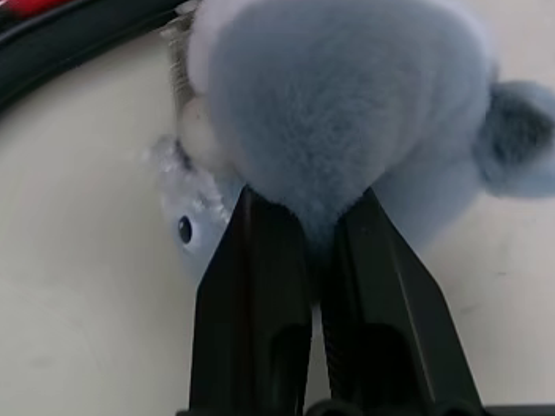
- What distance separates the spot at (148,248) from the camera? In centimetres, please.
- approximately 18.6 centimetres
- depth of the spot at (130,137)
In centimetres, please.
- approximately 18.1 centimetres
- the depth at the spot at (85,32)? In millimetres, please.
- approximately 169 millimetres
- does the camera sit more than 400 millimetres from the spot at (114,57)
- no
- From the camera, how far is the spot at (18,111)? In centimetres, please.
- approximately 17.5 centimetres
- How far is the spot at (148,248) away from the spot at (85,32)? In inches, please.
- approximately 2.6 inches
